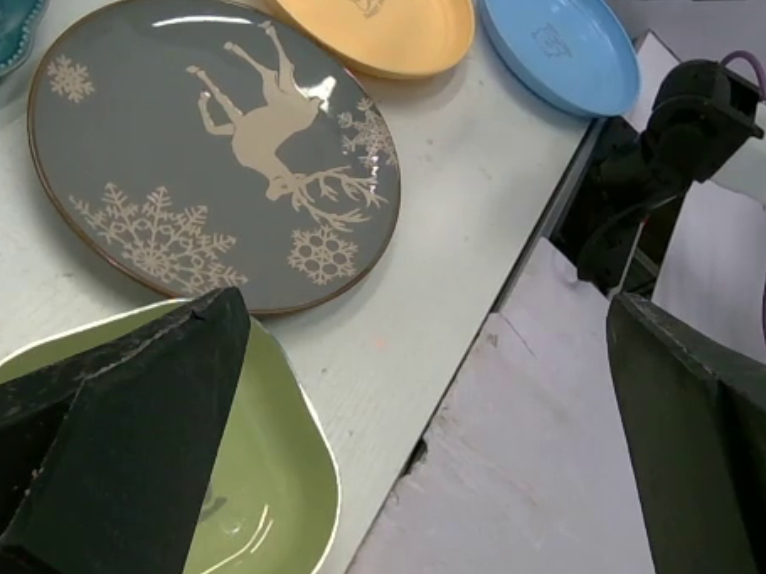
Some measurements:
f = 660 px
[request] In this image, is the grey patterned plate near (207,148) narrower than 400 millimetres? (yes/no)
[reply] Yes
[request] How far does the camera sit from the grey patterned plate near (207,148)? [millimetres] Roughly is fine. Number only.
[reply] 391
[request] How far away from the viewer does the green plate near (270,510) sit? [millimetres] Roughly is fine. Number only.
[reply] 321
